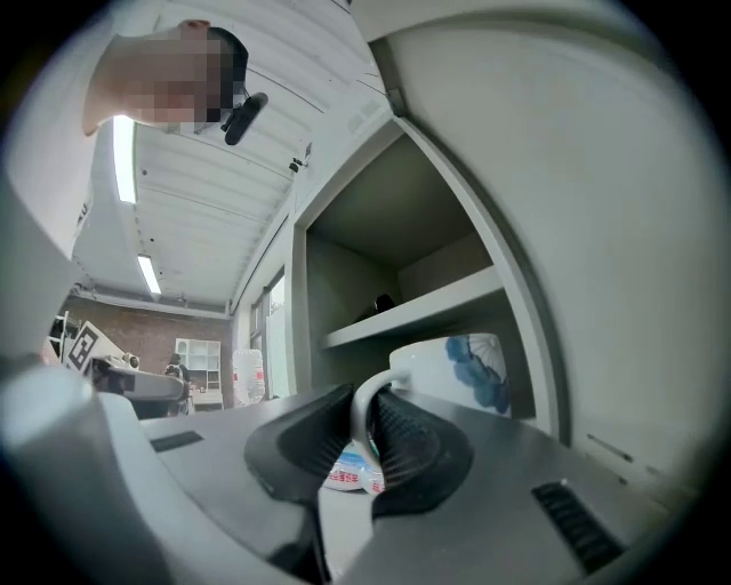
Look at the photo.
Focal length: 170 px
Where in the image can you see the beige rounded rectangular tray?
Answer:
no beige rounded rectangular tray visible
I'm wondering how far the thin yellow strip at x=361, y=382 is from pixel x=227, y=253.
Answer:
not found
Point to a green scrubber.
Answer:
green scrubber not found
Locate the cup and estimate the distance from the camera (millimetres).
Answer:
x=457, y=365, 95 mm
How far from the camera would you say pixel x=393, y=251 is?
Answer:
479 mm
